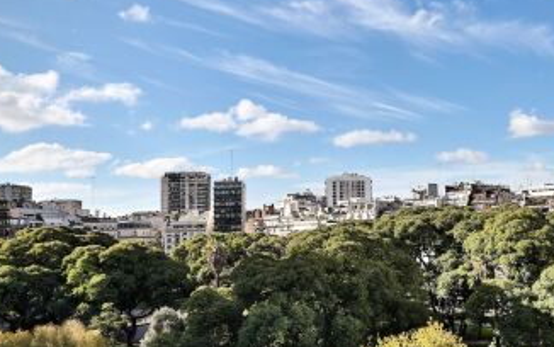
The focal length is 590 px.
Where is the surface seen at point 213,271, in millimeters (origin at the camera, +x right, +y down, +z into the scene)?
(-6411, 10377, 64476)

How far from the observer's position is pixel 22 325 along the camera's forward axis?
2293 inches

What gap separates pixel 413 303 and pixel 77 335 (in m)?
22.2

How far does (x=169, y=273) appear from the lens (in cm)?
5784

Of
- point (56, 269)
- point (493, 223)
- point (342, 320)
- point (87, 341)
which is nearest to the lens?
point (342, 320)

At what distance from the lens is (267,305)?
33.9m

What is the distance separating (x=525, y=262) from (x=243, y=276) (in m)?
22.0

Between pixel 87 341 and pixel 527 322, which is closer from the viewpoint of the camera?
pixel 527 322

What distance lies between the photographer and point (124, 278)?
56.1 meters

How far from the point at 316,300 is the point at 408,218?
110 ft

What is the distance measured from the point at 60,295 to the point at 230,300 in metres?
26.0

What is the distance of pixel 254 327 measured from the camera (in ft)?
109

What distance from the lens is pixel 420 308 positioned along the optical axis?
40.2 meters

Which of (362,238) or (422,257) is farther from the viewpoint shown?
(422,257)

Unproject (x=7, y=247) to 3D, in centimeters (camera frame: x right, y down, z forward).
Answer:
(-2687, 768, 6624)

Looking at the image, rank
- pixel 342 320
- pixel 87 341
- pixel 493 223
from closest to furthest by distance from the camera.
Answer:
pixel 342 320, pixel 87 341, pixel 493 223

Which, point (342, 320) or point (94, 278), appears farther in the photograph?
point (94, 278)

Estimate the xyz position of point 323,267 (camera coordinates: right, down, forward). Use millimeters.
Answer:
(3155, 6226, 38915)

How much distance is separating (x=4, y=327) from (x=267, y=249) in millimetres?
36429

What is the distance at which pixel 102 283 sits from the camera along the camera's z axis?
54561mm

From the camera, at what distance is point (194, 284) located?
61.4 m

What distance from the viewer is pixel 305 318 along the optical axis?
109 ft

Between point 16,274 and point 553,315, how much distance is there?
4577 cm
